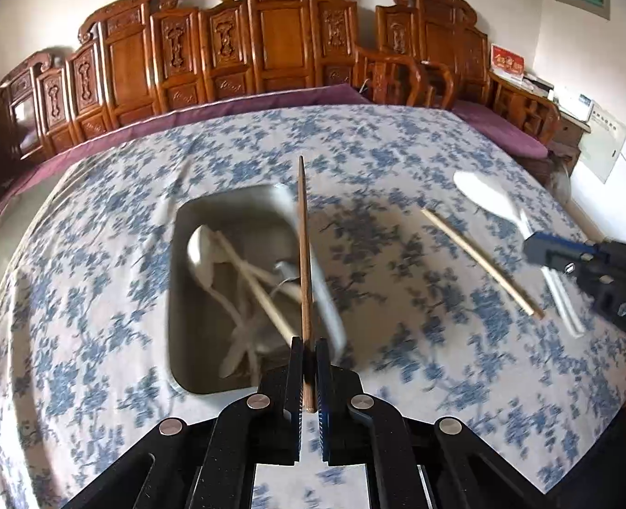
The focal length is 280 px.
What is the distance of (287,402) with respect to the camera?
0.08 m

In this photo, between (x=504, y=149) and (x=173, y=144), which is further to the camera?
(x=504, y=149)

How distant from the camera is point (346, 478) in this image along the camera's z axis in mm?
157

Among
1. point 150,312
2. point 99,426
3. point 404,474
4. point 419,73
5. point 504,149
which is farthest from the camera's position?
point 504,149

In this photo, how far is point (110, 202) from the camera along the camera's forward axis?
0.38m

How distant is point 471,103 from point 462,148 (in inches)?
41.30

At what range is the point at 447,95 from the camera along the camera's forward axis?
29.15 inches

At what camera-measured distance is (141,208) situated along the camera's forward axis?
367 mm

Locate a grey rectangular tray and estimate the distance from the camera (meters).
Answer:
(228, 200), 0.298 meters

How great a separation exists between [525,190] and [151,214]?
650 mm

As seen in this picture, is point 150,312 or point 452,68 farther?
point 452,68

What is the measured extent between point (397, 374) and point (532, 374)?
15.2 cm

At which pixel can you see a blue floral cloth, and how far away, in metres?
[81,285], 0.269 metres

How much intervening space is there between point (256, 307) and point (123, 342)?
144 millimetres

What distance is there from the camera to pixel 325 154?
0.46m

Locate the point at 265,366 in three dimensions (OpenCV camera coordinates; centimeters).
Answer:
(-3.7, 8.7, 20.8)

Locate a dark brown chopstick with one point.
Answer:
[304, 248]

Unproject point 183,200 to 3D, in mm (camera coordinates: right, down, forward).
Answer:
(-186, -80, 373)

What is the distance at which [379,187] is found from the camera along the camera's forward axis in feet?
1.28

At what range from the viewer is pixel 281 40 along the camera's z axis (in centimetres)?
98.6
